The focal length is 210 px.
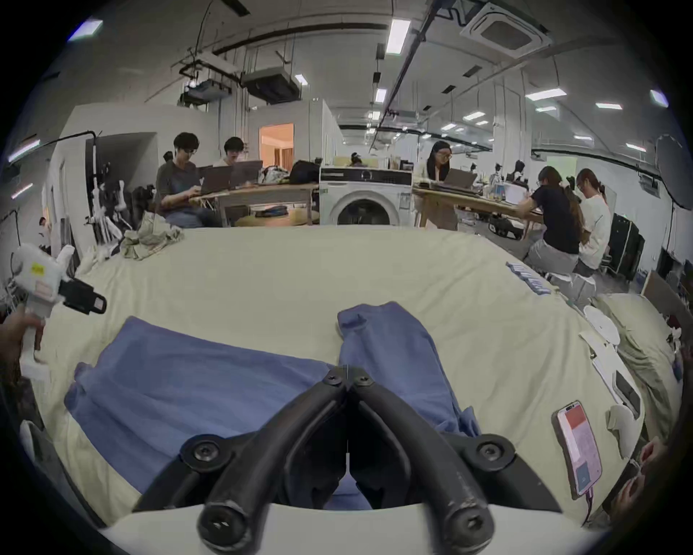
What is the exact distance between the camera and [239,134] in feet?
14.43

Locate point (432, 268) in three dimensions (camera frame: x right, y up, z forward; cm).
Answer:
(23.7, 2.5, 53.2)

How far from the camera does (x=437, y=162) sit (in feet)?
5.46

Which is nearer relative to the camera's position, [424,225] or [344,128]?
[424,225]

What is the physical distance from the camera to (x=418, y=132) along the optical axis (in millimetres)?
6085

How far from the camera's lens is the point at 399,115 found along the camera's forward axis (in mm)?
5829

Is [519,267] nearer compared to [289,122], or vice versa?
[519,267]

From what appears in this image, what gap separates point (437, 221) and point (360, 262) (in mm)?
1524

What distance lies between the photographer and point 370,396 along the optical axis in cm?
7.4

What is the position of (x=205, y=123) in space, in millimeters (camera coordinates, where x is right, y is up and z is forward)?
(-3804, 4187, 3623)

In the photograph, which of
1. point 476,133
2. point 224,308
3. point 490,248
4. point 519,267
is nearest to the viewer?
point 224,308

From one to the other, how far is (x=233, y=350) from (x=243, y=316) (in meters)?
0.09

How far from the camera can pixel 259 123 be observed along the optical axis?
4.56 m

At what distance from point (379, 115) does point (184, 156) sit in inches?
284.93

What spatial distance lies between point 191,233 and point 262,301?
2.798ft

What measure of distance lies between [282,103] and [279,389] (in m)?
6.79

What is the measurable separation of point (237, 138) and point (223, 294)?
6.740ft

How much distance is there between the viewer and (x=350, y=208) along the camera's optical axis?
126.1cm

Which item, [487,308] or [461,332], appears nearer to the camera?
[461,332]

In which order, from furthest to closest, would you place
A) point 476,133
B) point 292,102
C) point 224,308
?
1. point 476,133
2. point 292,102
3. point 224,308

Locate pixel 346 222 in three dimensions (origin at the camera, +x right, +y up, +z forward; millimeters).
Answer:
(0, 365, 1315)

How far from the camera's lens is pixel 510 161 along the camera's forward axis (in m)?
3.94

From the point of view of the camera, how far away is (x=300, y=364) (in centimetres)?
25.5
